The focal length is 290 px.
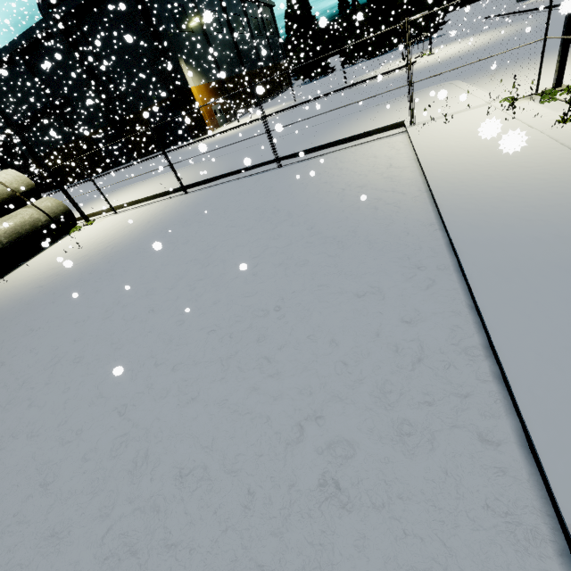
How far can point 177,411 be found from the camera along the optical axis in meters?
3.81

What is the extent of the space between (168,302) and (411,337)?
4919 mm

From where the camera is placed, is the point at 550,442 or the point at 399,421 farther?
the point at 399,421

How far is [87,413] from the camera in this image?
4.34 metres

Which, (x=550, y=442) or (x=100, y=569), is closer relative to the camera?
(x=550, y=442)

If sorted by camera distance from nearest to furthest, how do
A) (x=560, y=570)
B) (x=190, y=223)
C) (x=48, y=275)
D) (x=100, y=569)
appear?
(x=560, y=570) < (x=100, y=569) < (x=190, y=223) < (x=48, y=275)

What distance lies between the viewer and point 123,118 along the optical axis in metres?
36.7

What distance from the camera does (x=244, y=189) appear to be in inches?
443

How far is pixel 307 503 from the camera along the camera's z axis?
2.55m

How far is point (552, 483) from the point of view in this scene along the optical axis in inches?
81.0

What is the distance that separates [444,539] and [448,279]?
3.01 metres

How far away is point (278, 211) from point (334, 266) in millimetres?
3713

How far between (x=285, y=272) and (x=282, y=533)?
3.97 metres

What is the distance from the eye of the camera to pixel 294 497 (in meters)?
2.62

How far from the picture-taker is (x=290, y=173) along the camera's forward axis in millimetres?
10953

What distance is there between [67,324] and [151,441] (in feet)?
16.7

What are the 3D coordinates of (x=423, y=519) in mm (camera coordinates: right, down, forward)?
(1079, 1833, 2234)

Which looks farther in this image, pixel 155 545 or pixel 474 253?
pixel 474 253

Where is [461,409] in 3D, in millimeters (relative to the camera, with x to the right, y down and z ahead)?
(1697, 1190, 2750)

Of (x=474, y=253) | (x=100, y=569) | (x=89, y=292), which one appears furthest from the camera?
(x=89, y=292)

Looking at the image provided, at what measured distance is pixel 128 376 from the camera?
4723 mm

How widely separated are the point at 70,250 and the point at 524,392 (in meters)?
15.6

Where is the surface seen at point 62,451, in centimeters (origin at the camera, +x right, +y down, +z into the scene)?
(-306, 227, 392)
